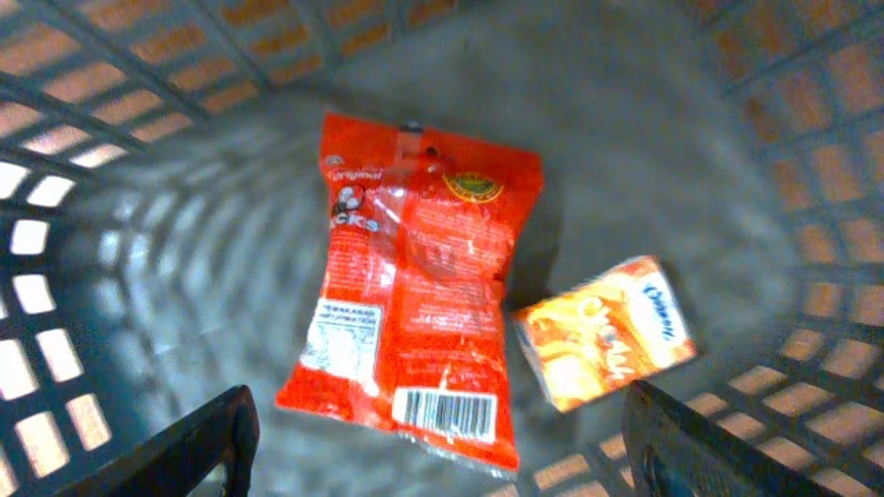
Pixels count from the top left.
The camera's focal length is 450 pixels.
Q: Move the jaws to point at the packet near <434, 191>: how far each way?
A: 0.4cm to the left and 0.5cm up, then it's aligned.
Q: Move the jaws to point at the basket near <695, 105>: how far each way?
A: 13.7cm to the right and 3.6cm up, then it's aligned.
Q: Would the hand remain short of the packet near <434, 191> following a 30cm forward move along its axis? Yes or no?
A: no
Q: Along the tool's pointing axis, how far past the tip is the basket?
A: That'd be 18.1cm.
